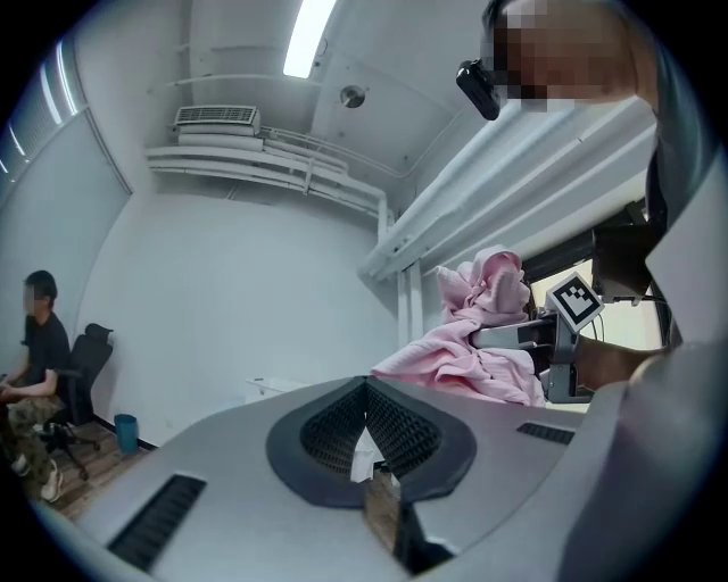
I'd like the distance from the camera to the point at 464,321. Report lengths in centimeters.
21.6 centimeters
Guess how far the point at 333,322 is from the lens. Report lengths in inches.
59.7 inches
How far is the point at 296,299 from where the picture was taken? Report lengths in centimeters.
143.0 centimeters
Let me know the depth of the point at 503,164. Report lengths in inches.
23.1 inches
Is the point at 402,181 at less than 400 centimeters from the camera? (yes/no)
yes
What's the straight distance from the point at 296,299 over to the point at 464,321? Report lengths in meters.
1.422 meters
